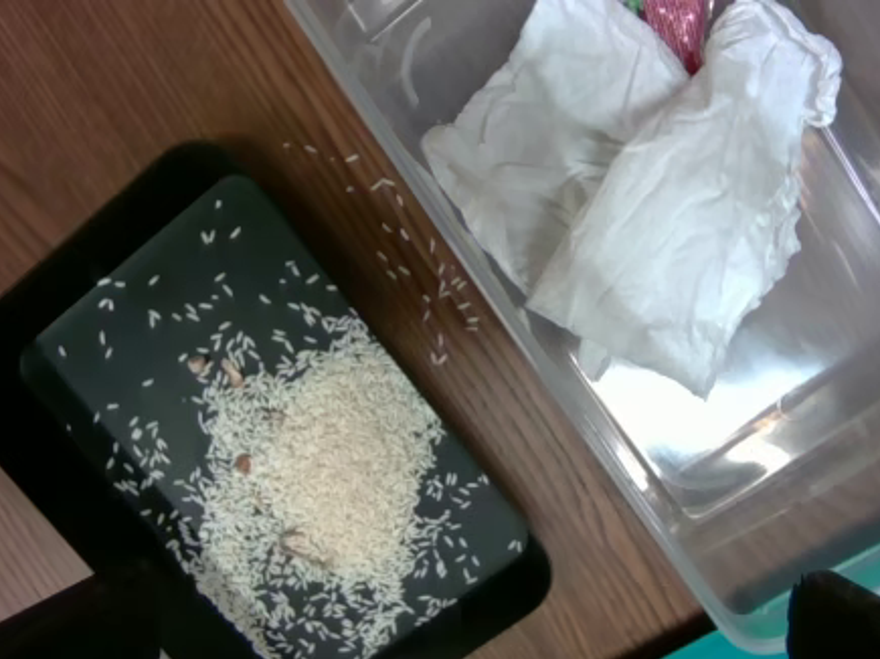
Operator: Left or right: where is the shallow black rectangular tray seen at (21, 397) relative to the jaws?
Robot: Left.
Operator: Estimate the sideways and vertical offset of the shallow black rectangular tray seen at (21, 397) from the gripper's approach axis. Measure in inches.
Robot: 9 inches to the left and 4 inches down.
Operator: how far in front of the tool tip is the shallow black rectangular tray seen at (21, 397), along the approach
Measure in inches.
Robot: About 9 inches.
